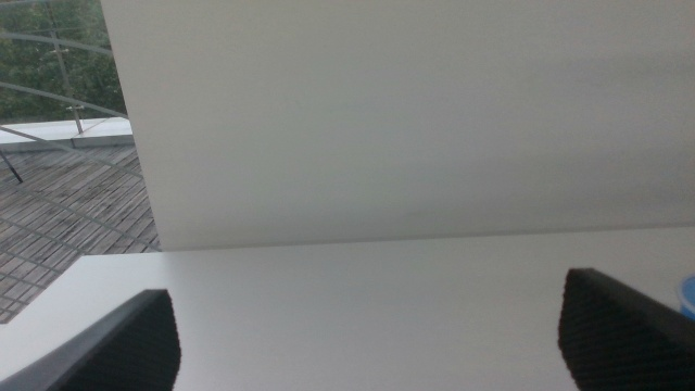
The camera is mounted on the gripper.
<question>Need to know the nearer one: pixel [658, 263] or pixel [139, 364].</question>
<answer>Pixel [139, 364]</answer>
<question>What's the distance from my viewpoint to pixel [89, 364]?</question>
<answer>7.8 cm</answer>
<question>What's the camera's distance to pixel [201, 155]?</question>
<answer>61.7 cm</answer>
